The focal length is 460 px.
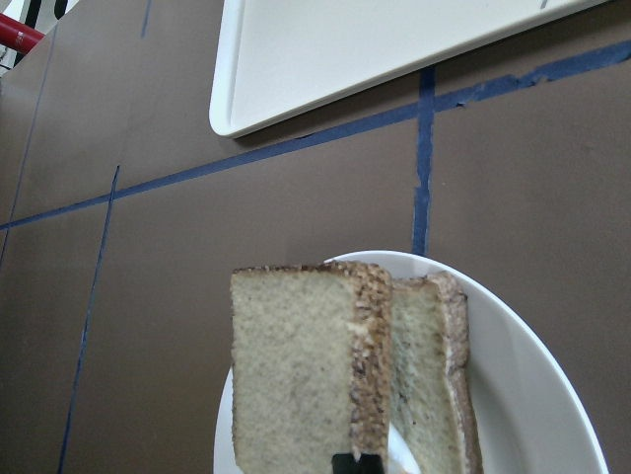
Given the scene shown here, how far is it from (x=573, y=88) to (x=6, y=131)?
3.646 ft

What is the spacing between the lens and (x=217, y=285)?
35.6 centimetres

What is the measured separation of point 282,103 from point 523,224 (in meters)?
0.208

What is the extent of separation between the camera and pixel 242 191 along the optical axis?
36.1 centimetres

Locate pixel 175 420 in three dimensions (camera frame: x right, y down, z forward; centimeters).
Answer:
(-10.9, 14.4, 35.5)

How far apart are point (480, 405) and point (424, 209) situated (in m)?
0.103

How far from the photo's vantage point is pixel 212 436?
0.322m

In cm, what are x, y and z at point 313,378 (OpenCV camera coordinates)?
(-0.1, 4.6, 14.6)

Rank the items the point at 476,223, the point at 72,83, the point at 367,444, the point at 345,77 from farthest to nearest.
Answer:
the point at 72,83 → the point at 345,77 → the point at 476,223 → the point at 367,444

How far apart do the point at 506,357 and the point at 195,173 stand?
318 mm

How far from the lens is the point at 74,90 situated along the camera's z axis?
0.719 metres

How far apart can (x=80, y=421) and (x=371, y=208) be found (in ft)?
1.271

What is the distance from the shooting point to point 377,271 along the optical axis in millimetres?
147

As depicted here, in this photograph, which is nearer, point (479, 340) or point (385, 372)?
point (385, 372)

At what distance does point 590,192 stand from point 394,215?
3.83 inches

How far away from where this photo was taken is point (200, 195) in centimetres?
40.1

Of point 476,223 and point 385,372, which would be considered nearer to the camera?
point 385,372

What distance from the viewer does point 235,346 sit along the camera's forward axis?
16.1cm

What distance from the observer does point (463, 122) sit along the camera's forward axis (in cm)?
24.2

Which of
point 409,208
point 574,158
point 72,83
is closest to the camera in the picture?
point 574,158

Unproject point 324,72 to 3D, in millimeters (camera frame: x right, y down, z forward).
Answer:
(6, -116, 324)

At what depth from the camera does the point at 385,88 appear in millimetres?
284

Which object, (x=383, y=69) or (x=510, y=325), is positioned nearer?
(x=510, y=325)
